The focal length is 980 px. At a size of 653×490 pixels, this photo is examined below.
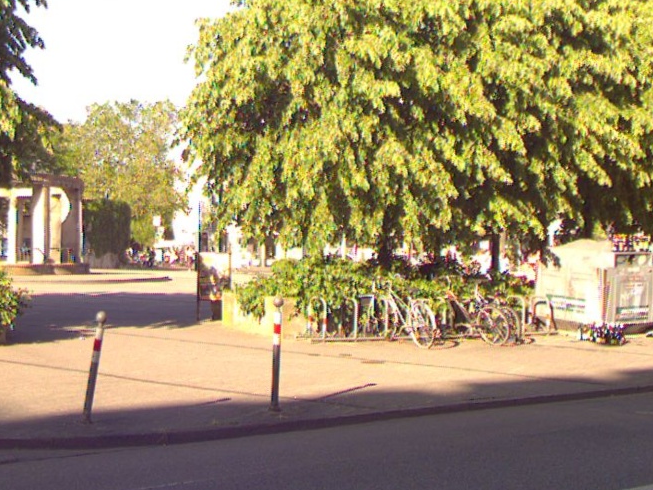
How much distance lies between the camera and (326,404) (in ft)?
32.3

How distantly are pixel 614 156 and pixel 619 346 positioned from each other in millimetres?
4056

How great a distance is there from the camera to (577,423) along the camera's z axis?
941 cm

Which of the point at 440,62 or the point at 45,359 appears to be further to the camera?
the point at 440,62

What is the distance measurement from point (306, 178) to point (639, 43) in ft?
24.6

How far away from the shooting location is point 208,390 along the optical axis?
10281 mm

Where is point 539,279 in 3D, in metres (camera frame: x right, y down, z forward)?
(3.74, 0.60, 18.88)

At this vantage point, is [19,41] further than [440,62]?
No

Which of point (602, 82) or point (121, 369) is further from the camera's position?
point (602, 82)

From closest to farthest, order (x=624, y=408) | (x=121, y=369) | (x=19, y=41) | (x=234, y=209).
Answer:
(x=624, y=408)
(x=121, y=369)
(x=19, y=41)
(x=234, y=209)

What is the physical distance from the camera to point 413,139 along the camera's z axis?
16.6 m

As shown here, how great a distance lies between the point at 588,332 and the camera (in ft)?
57.8

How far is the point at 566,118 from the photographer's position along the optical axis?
60.7 feet

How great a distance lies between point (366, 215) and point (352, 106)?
5.60 ft

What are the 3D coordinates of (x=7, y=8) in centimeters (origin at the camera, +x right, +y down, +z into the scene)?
(-482, -345, 1430)

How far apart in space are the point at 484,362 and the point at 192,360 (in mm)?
3870

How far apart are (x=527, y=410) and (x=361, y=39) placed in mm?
7331

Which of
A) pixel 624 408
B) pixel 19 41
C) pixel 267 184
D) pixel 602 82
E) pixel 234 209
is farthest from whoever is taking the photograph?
pixel 602 82

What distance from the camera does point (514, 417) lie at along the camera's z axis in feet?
31.2

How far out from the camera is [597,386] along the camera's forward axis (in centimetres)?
1236

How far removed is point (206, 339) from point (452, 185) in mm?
4674

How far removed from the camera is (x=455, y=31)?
17.3m

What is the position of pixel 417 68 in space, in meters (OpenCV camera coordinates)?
(1.36, -2.67, 15.99)
